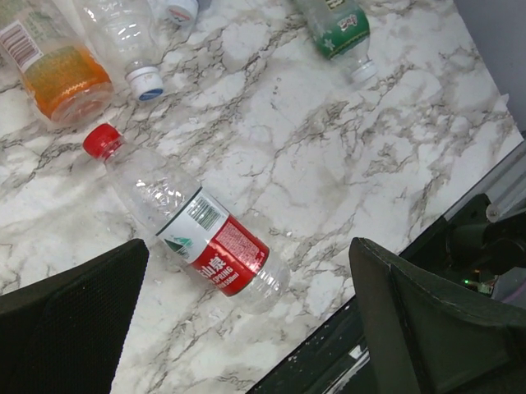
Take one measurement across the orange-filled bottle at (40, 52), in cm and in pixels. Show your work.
Physical size ≈ 5.4 cm
Edges: (17, 68), (73, 31)
Apparent size = √((73 − 17)² + (68 − 31)²) = 67 px
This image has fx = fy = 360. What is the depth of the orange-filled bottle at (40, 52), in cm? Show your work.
Depth = focal length × physical size ÷ apparent size = 360 × 5.4 ÷ 67 = 29.0 cm
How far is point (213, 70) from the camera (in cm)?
40.3
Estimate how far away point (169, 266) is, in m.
0.360
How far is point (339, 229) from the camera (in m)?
0.443
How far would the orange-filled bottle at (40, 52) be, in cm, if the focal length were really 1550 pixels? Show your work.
Depth = focal length × physical size ÷ apparent size = 1550 × 5.4 ÷ 67 = 124.9 cm
